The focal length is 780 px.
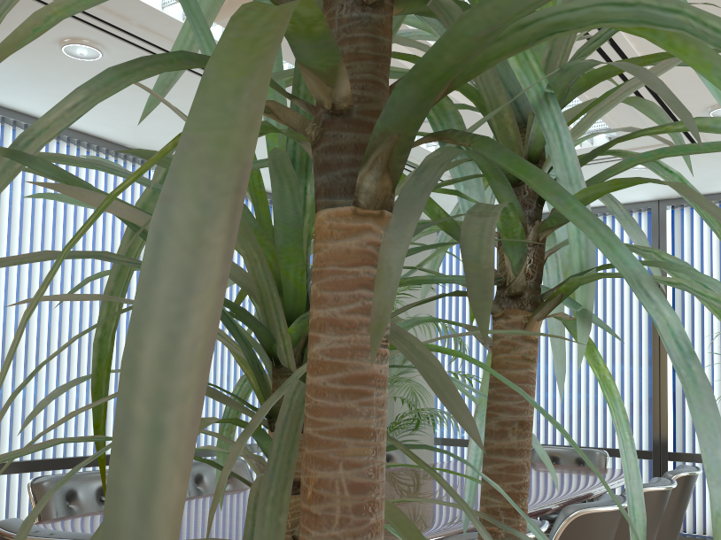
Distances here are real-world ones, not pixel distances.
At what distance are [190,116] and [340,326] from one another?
0.68 feet

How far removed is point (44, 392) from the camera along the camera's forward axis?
208 inches

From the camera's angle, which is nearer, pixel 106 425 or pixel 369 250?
pixel 369 250

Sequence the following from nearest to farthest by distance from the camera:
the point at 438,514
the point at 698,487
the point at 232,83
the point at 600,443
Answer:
the point at 232,83, the point at 438,514, the point at 698,487, the point at 600,443

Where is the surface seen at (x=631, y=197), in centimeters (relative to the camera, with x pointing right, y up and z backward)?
(243, 64, -709)

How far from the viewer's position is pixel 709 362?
6779mm

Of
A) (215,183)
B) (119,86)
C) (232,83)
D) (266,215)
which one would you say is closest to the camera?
(215,183)

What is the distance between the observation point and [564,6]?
41 cm

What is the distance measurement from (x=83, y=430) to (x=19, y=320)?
3.03 ft

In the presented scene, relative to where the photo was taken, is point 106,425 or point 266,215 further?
point 106,425

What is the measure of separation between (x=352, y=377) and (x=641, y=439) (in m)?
7.27

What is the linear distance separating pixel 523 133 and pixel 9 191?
5.16 metres

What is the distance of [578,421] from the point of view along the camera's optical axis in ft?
24.3

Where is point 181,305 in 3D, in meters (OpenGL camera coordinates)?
(-0.04, -0.01, -0.20)

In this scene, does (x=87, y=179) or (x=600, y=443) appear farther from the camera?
(x=600, y=443)

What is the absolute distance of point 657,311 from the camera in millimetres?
524

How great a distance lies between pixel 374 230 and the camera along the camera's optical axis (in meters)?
0.44

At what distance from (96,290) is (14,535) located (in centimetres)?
356

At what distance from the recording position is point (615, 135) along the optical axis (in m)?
5.44

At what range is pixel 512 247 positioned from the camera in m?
0.60

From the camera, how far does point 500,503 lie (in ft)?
1.93

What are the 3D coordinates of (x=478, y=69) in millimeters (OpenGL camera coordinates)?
(67, 112, -451)

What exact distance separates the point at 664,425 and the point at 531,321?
684 centimetres
